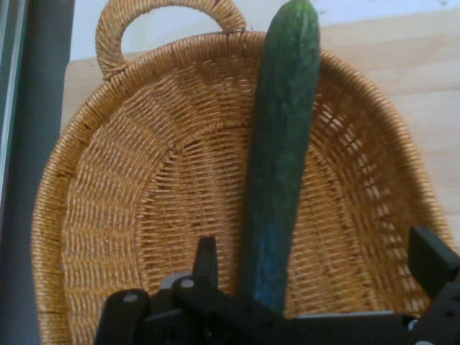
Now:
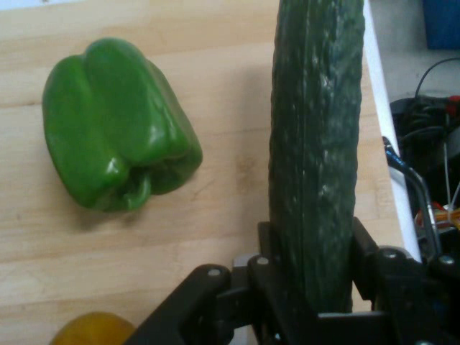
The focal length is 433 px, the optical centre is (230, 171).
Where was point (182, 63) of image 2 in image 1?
out of view
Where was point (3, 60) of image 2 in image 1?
[439, 50]
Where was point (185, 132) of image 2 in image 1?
out of view
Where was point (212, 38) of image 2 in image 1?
out of view
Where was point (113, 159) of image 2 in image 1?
out of view
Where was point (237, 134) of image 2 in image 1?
out of view
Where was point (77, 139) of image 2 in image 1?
out of view
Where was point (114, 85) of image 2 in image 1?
out of view
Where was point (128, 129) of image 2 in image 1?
out of view
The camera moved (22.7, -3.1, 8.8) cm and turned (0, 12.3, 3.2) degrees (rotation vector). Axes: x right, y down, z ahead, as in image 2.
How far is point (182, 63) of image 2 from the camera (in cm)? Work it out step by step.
Same point in image 1: out of view, so can't triangulate
Depth ≈ 28.0 cm
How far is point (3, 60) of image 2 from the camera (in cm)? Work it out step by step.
Same point in image 1: (439, 50)
Lens distortion: small
Without the rotation = (439, 50) rotated by (0, -12.3, -3.2) degrees = (327, 51)
Parallax in x = 327 − 3 = 324 px
Pixels from centre = 327 − 230 = 97 px
Depth = (focal length × move right − pixels from centre × move ahead) ÷ parallax = (433 × 22.7 − 97 × 8.8) ÷ 324 = (9829.1 − 853.6) ÷ 324 = 8975.5 ÷ 324 = 27.7 cm
